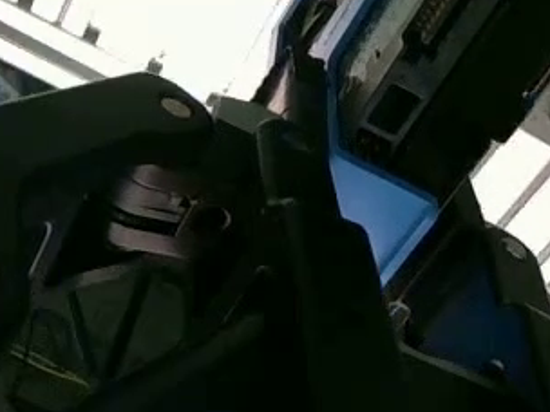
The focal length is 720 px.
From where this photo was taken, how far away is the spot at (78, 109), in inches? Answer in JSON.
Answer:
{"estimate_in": 3.9}
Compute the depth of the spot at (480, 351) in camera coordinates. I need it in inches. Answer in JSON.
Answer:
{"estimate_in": 4.2}
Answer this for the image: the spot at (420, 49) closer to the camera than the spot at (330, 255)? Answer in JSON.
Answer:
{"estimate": false}
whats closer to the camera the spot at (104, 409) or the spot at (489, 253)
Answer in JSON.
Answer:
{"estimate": "spot at (104, 409)"}
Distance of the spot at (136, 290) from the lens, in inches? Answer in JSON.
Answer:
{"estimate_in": 56.3}
